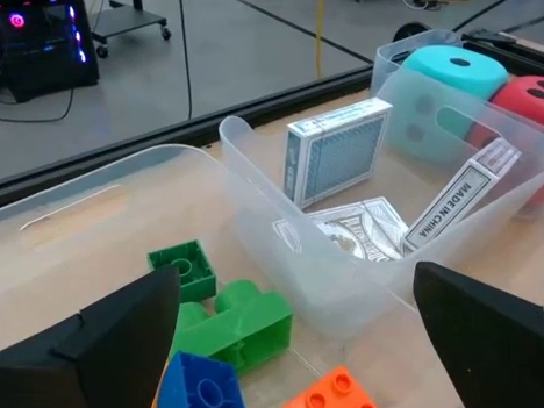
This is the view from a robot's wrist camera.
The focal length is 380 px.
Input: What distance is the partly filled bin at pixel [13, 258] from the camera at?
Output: 239 mm
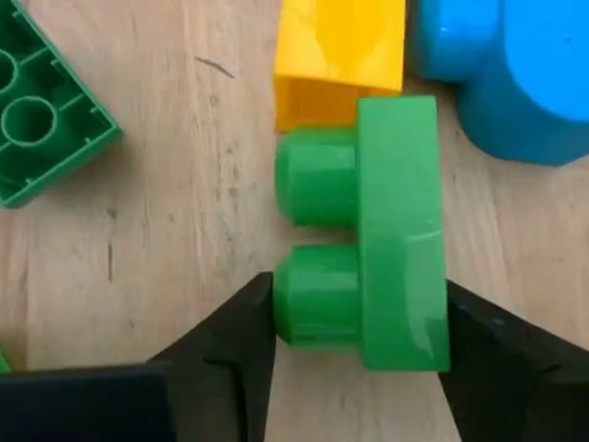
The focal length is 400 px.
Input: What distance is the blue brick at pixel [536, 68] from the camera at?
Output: 95 mm
